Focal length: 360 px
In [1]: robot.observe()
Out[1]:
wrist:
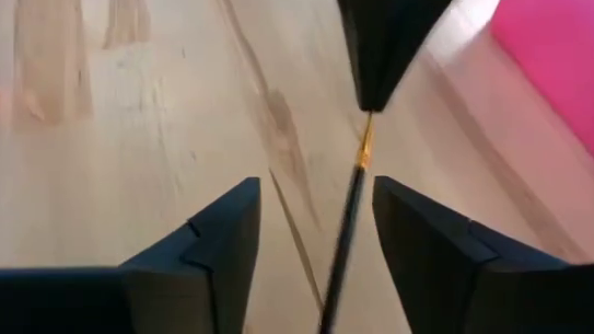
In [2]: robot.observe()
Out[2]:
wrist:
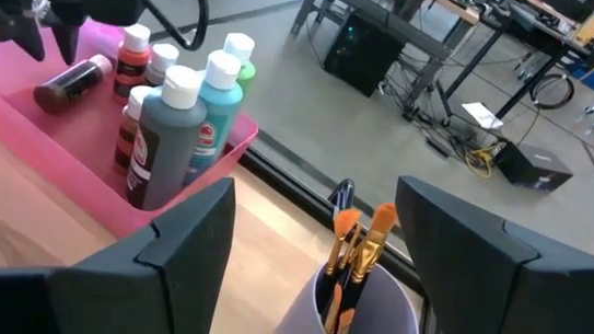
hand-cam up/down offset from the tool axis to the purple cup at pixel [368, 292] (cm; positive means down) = 15
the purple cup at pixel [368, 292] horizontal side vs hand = right
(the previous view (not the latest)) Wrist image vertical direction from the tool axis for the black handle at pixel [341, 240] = down
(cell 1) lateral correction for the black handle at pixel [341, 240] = right
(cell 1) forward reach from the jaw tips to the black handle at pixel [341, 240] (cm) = 5
